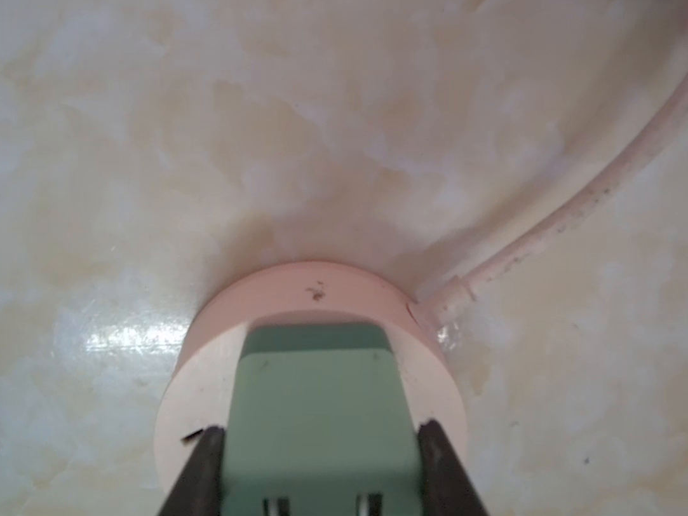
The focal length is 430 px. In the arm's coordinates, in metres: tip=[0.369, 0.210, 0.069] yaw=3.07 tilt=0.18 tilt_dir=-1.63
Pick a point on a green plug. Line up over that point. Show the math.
Green plug: pixel (319, 420)
Spot straight below the gripper: (314, 453)
Error right in the picture: about 0.001 m
Error up in the picture: about 0.010 m
Picture right, in the arm's axes = (cos(yaw), sin(yaw)) = (cos(3.07), sin(3.07)) = (-0.997, 0.072)
Picture up, in the arm's axes = (-sin(yaw), cos(yaw)) = (-0.072, -0.997)
Move = error right * picture right + error up * picture up = 0.001 * (-0.997, 0.072) + 0.010 * (-0.072, -0.997) = (-0.002, -0.010) m
New position = tip + move = (0.369, 0.210) + (-0.002, -0.010) = (0.367, 0.200) m
Distance to move = sqrt((-0.002)^2 + (-0.010)^2) = 0.010 m
Lined up to begin with (within 0.02 m)? 0.010 < 0.02, so yes
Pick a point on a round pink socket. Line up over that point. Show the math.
Round pink socket: pixel (310, 288)
Spot straight below the gripper: (314, 453)
Error right in the picture: about -0.001 m
Error up in the picture: about 0.016 m
Picture right, in the arm's axes = (cos(yaw), sin(yaw)) = (cos(3.07), sin(3.07)) = (-0.997, 0.072)
Picture up, in the arm's axes = (-sin(yaw), cos(yaw)) = (-0.072, -0.997)
Move = error right * picture right + error up * picture up = -0.001 * (-0.997, 0.072) + 0.016 * (-0.072, -0.997) = (0.000, -0.016) m
New position = tip + move = (0.369, 0.210) + (0.000, -0.016) = (0.369, 0.194) m
Distance to move = sqrt(0.000^2 + (-0.016)^2) = 0.016 m
Lined up to begin with (within 0.02 m)? 0.016 < 0.02, so yes
